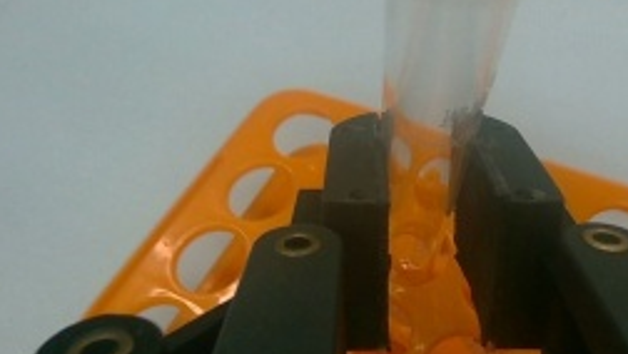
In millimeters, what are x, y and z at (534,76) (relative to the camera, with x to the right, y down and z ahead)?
(95, -43, 222)

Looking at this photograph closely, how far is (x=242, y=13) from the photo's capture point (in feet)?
0.930

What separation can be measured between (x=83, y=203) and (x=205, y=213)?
0.098 meters

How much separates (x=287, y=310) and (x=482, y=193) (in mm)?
37

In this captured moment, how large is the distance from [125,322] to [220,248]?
80 millimetres

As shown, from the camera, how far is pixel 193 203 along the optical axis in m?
0.151

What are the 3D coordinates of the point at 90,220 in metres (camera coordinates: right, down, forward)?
(-0.084, 0.017, 0.219)

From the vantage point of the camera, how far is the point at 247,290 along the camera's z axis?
2.62 inches

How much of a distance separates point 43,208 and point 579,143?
0.211 metres

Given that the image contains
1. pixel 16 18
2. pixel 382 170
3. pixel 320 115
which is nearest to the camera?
pixel 382 170

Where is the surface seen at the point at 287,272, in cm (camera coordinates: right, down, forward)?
(-0.3, 1.2, 6.9)

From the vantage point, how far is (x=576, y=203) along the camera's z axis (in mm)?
129

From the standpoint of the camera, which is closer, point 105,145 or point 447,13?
point 447,13

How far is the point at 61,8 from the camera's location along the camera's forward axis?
0.313m

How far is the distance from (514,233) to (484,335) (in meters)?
0.019

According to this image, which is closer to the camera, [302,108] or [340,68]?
[302,108]

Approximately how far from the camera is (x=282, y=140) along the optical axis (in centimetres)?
16.4

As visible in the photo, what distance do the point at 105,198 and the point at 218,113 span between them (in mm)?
57

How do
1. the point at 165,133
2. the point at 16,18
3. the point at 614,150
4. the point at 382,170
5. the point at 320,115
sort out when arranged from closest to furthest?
the point at 382,170, the point at 320,115, the point at 614,150, the point at 165,133, the point at 16,18

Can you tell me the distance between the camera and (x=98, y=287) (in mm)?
200

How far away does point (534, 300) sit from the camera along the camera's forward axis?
7.8 cm

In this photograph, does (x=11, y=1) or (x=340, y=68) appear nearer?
(x=340, y=68)

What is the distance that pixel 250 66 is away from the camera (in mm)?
258
